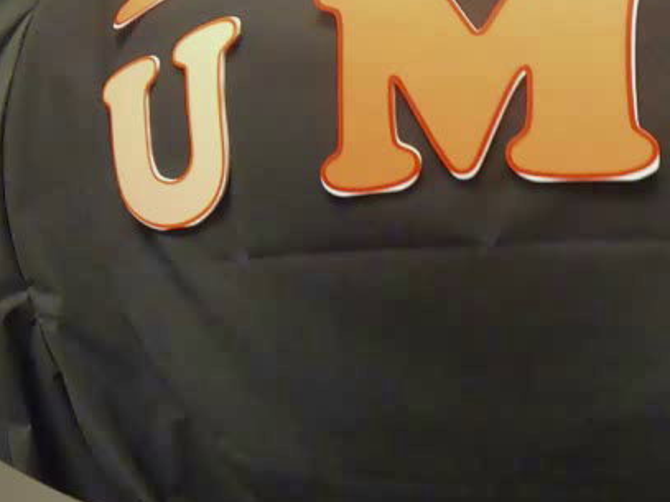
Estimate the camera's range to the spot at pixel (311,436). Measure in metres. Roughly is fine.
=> 0.77 metres.
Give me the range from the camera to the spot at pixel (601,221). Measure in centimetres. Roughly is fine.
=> 51 centimetres.
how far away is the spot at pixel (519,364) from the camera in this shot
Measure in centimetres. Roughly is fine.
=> 58 centimetres.
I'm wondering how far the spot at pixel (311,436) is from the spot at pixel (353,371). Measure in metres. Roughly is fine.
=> 0.17 metres.
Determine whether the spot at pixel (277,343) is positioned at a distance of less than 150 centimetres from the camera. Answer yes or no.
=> Yes.
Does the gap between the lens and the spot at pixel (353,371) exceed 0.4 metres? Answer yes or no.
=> Yes.
